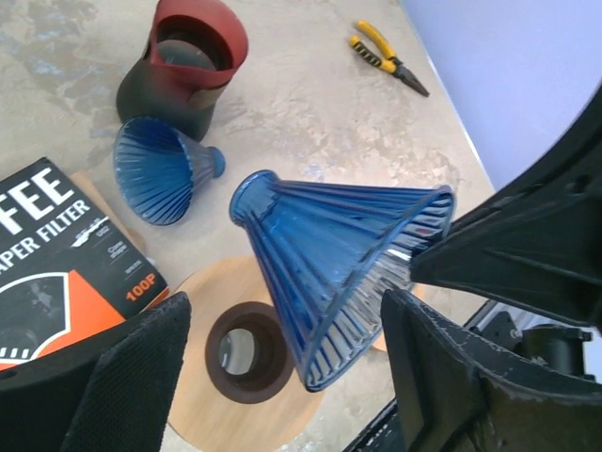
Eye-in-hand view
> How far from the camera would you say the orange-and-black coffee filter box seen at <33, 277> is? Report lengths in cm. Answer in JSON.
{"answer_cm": 27.0}
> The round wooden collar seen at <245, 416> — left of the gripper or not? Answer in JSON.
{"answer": true}
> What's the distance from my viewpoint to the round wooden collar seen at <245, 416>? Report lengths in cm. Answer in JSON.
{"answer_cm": 23.6}
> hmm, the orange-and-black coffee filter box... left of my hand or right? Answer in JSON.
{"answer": "left"}
